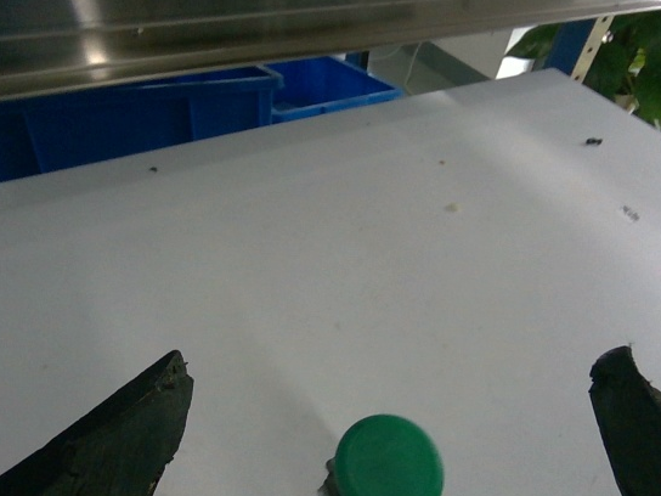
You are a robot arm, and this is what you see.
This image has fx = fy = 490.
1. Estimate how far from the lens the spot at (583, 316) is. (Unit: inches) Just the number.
12.6
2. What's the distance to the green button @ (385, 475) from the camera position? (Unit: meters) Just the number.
0.157
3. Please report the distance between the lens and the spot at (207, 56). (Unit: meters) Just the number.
0.330
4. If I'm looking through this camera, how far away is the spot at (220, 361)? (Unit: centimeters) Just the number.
26.7
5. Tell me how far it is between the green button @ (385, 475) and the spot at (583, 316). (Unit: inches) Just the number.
8.9
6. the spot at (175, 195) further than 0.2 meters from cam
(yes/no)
Yes.
